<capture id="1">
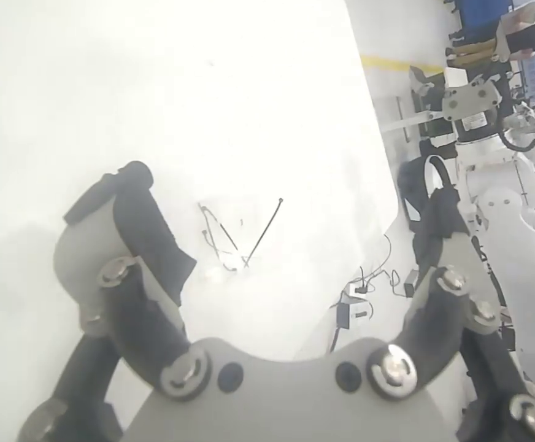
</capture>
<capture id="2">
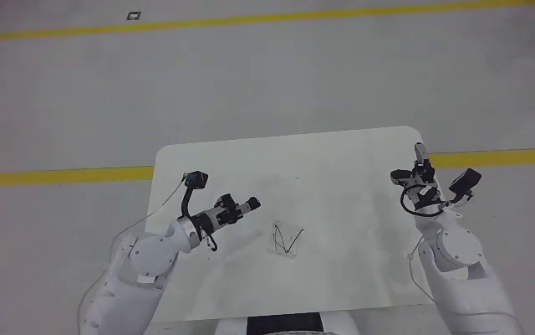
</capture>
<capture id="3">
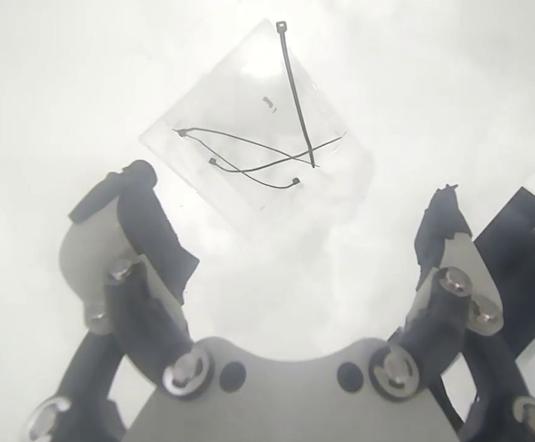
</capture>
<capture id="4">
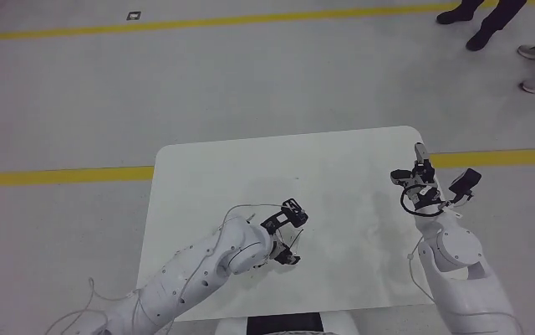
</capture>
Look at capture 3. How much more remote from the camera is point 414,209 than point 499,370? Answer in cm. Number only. 14.2
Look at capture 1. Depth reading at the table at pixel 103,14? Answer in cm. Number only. 26.1
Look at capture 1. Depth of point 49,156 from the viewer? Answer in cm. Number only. 24.2
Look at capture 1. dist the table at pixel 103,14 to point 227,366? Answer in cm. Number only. 34.2
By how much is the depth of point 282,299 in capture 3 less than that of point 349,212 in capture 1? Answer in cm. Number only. 28.8
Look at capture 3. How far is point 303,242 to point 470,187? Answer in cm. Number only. 14.4
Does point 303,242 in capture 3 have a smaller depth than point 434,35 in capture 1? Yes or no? Yes.
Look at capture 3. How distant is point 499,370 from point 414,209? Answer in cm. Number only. 16.2
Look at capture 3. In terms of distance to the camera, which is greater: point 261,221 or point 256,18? point 261,221
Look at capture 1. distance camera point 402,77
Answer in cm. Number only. 264.2
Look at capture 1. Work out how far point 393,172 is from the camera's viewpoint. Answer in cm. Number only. 232.0
